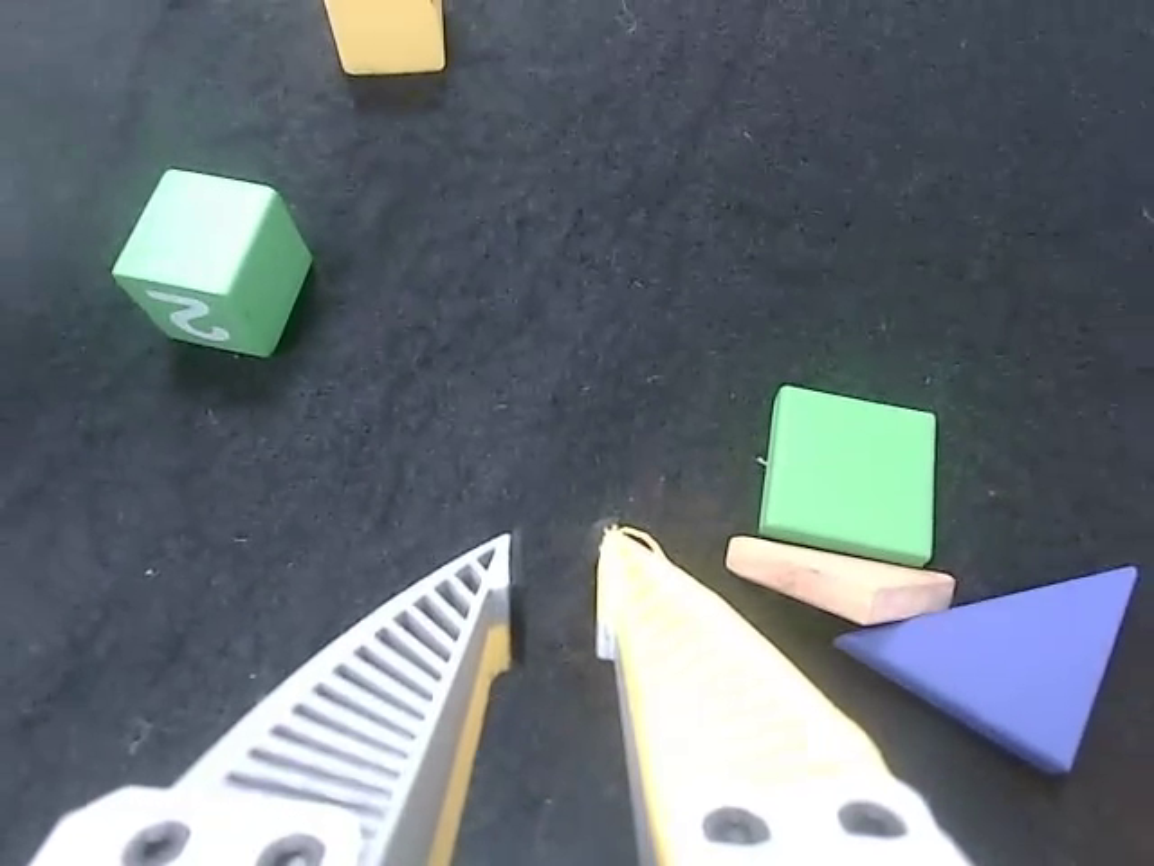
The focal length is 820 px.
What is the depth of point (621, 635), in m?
0.111
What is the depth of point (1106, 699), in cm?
16.3
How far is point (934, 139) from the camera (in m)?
0.216
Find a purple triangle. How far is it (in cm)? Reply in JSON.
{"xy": [1014, 661], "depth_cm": 15.8}
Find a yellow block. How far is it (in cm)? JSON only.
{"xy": [383, 35], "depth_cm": 21.8}
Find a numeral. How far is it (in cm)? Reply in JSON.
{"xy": [192, 316], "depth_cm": 18.2}
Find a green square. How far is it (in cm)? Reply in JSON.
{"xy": [850, 475], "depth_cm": 17.3}
